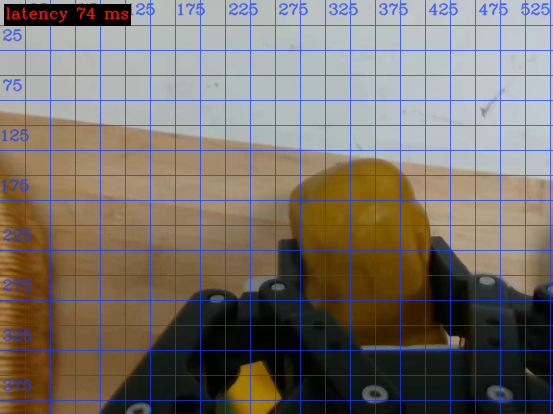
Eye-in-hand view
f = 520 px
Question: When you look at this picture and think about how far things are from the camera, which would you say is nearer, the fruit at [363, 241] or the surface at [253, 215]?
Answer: fruit at [363, 241]

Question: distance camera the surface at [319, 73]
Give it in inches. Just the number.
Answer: 13.3

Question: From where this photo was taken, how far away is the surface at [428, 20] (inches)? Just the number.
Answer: 12.8

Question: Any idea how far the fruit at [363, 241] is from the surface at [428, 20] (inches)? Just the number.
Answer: 8.2

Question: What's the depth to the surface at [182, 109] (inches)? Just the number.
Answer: 13.7

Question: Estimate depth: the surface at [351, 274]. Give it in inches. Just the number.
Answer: 6.7

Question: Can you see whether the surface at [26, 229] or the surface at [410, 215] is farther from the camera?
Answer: surface at [26, 229]

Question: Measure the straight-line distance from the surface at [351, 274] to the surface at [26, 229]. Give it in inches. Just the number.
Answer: 8.6

